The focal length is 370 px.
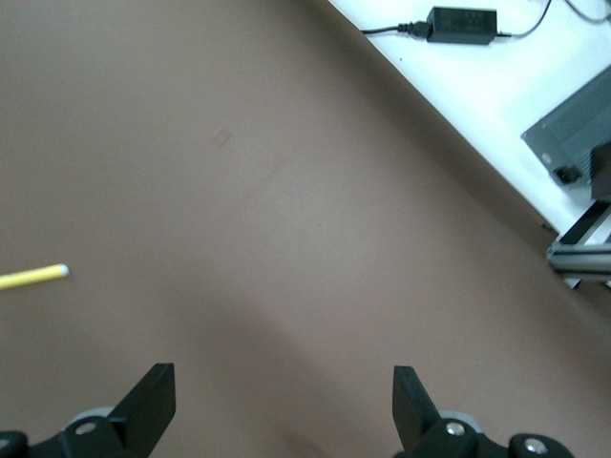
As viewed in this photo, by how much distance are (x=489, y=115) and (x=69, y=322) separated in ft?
2.38

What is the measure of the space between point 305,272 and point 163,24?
1.464 ft

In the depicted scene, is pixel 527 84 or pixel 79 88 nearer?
pixel 79 88

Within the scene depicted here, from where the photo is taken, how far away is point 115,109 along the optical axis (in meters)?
0.56

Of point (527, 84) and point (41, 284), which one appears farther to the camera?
point (527, 84)

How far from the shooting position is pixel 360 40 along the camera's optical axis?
0.59 meters

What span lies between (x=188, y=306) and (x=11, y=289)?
0.26 metres

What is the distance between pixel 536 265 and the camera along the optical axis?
573 millimetres

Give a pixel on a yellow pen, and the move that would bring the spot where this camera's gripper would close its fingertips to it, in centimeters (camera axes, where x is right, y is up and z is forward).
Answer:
(33,277), offset (-38.7, -0.2, 36.6)

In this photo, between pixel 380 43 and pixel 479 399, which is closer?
pixel 479 399

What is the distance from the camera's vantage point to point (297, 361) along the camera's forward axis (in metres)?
0.55

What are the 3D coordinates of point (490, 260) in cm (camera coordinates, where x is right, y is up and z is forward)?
(28.2, -4.3, 57.2)

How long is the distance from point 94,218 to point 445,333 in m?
0.56

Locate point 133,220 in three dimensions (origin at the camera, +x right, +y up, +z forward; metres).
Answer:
(-0.262, 0.018, 0.551)

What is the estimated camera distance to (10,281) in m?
0.53

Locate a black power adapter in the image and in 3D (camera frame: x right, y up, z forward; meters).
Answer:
(462, 22), at (0.246, 0.336, 0.585)

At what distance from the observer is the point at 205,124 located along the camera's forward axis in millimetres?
567

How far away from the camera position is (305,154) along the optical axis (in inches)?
22.49

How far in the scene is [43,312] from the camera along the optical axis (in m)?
0.54
